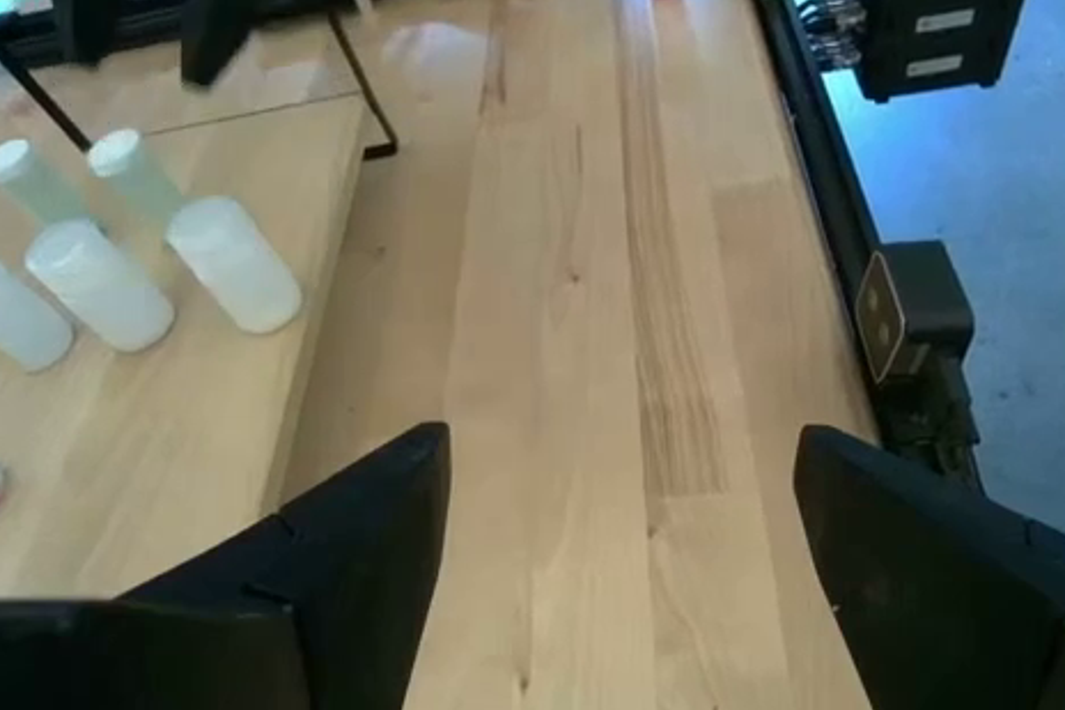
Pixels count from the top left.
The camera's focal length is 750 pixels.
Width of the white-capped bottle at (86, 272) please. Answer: About 34 millimeters.
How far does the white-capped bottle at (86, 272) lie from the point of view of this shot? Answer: About 325 millimeters.
